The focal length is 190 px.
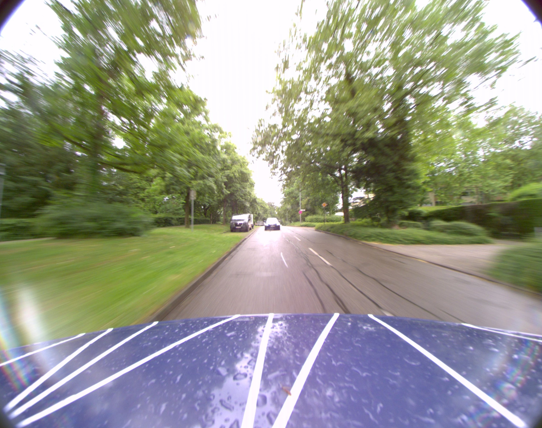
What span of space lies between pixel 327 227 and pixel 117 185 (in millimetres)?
18887

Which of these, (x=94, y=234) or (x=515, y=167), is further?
(x=515, y=167)

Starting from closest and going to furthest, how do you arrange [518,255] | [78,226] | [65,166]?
1. [518,255]
2. [78,226]
3. [65,166]

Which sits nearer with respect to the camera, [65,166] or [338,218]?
[65,166]

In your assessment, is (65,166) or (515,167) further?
(515,167)

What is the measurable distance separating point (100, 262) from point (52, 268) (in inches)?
32.3

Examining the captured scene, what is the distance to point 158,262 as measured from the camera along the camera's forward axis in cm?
566

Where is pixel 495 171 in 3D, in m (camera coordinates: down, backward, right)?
(-6.57, -29.65, 34.56)

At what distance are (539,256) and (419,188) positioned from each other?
9.36m

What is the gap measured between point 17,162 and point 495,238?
96.8ft

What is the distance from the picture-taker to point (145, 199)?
21.9 m

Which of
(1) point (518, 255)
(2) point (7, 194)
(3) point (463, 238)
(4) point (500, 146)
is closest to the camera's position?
(1) point (518, 255)

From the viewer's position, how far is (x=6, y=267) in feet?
13.6

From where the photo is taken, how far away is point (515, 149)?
28626mm

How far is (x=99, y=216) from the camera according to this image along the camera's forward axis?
6.72 metres

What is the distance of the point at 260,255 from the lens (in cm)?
807

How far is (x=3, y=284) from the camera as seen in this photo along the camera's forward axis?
352 centimetres

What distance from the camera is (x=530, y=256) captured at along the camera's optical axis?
14.2ft

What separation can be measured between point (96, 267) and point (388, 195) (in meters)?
14.8

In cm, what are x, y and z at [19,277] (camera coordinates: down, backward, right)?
(126, -383, -498)

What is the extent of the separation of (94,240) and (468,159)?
4475cm

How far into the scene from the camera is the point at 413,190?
12711 mm

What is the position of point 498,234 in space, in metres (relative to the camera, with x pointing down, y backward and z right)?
(1.19, -11.28, 13.40)
